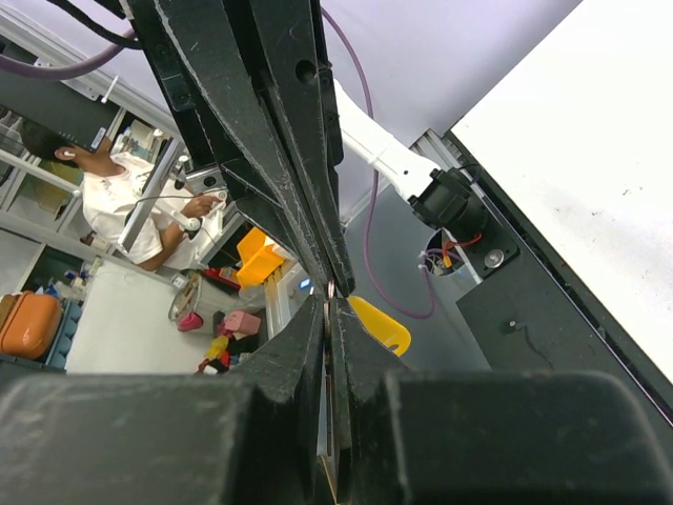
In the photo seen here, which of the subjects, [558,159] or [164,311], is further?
[164,311]

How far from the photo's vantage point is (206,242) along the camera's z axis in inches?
59.53

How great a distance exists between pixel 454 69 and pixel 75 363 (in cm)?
235.5

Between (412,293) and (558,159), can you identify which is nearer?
(558,159)

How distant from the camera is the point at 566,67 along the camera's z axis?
0.673 meters

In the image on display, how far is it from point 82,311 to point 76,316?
0.051m

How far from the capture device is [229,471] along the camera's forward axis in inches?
1.26

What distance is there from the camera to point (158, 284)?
9.993 ft

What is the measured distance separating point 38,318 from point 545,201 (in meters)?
2.398

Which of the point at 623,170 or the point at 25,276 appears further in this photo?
the point at 25,276

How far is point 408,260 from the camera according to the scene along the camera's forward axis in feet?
2.497

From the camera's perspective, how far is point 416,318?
0.688 metres

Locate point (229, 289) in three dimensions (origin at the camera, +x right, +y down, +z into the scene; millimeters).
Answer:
(-766, 284, 3039)

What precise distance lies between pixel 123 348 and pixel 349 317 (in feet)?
8.964

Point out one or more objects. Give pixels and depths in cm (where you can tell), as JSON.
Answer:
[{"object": "yellow-orange keyring", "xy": [381, 326]}, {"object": "key", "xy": [332, 288], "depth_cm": 15.0}]

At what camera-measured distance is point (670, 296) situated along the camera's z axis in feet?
1.436

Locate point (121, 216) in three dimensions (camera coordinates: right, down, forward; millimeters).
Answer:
(-659, -108, 1275)

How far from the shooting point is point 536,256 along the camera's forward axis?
0.577 metres
